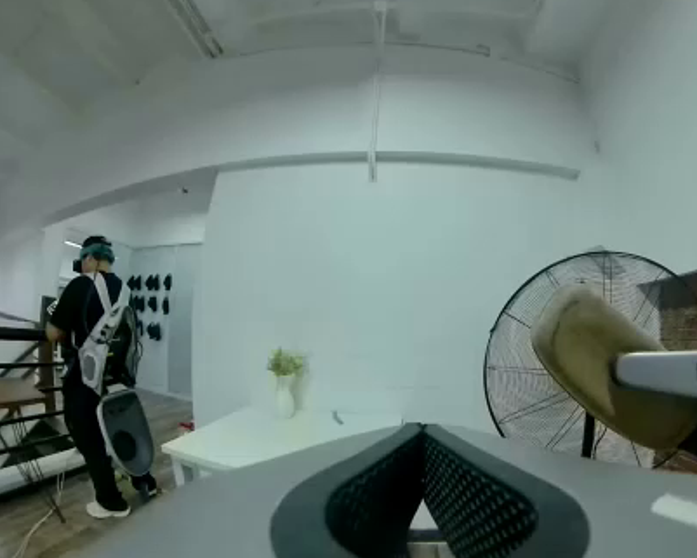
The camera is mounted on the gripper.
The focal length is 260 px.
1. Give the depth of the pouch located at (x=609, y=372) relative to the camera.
From the viewpoint of this photo, the pouch located at (x=609, y=372) is 12.1 cm away.
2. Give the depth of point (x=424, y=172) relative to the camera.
From the viewpoint of this photo, point (x=424, y=172) is 133.7 cm away.
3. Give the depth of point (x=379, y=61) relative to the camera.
From the viewpoint of this photo, point (x=379, y=61) is 152.1 cm away.
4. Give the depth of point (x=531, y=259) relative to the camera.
From the viewpoint of this photo, point (x=531, y=259) is 112.2 cm away.
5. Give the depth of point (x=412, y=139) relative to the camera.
From the viewpoint of this photo, point (x=412, y=139) is 133.2 cm away.
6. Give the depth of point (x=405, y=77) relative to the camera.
From the viewpoint of this photo, point (x=405, y=77) is 144.8 cm away.
